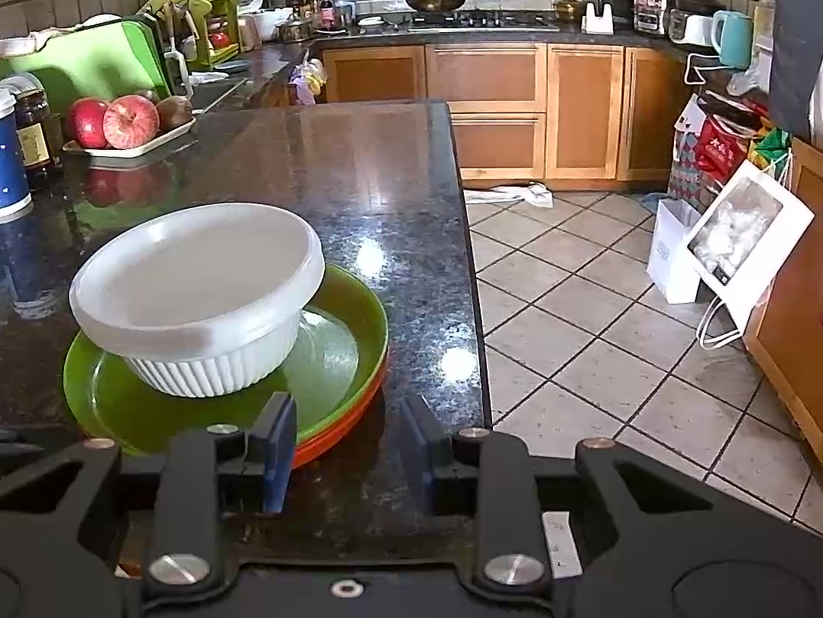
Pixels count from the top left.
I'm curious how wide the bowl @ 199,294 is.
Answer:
118 millimeters
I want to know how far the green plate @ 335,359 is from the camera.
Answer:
327 millimeters
